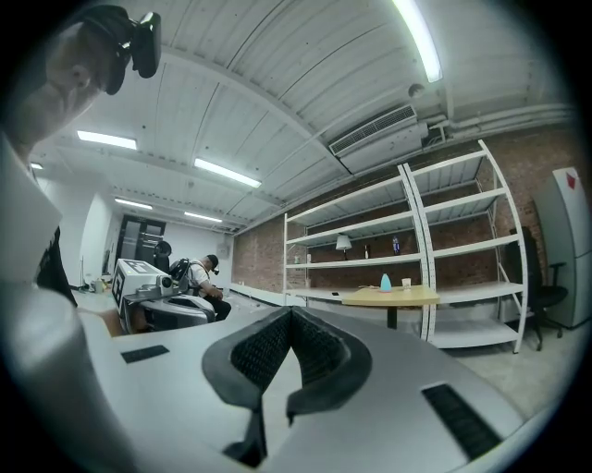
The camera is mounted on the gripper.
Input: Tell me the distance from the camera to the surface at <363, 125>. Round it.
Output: 1.4 m
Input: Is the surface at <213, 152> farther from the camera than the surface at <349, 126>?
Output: yes
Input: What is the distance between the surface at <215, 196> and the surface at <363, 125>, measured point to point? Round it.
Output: 3.6 m
